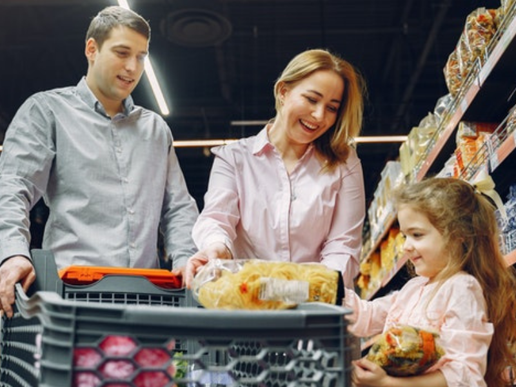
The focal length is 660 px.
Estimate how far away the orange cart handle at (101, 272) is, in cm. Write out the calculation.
Edges: (58, 274), (182, 279)
Real size ~ 26.5 cm
Size in the image = sqrt((182 - 58)**2 + (279 - 274)**2) = 124 px
Distance from the camera = focal length * real size / size in the image = 660 * 26.5 / 124 = 141.0 cm
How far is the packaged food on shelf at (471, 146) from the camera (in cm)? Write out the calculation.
Edges: (496, 124), (459, 172)
Real size ~ 28.8 cm
Size in the image = sqrt((496 - 459)**2 + (172 - 124)**2) = 61 px
Distance from the camera = focal length * real size / size in the image = 660 * 28.8 / 61 = 311.6 cm
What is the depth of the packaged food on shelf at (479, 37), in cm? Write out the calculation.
Edges: (474, 10), (484, 53)
Real size ~ 20.2 cm
Size in the image = sqrt((484 - 474)**2 + (53 - 10)**2) = 44 px
Distance from the camera = focal length * real size / size in the image = 660 * 20.2 / 44 = 303.0 cm
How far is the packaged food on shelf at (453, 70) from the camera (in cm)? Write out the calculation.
Edges: (449, 55), (456, 94)
Real size ~ 20.6 cm
Size in the image = sqrt((456 - 449)**2 + (94 - 55)**2) = 40 px
Distance from the camera = focal length * real size / size in the image = 660 * 20.6 / 40 = 339.9 cm
